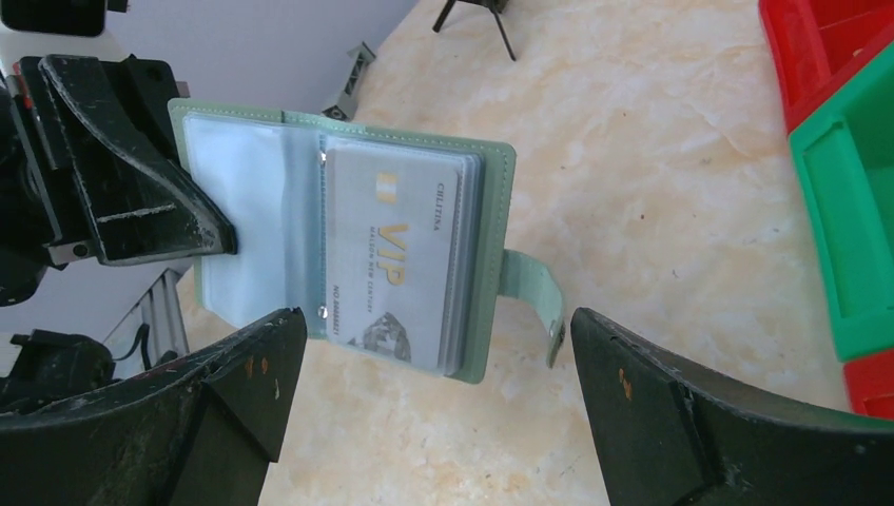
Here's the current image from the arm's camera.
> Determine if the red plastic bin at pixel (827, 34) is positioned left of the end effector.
No.
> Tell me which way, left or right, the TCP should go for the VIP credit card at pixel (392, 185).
From what I can see, left.
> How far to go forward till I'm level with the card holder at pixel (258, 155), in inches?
Approx. 2.8 inches.
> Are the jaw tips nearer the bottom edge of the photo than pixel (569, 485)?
No.
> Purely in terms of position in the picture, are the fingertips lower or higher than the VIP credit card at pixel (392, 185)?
In the picture, the fingertips appear lower than the VIP credit card at pixel (392, 185).
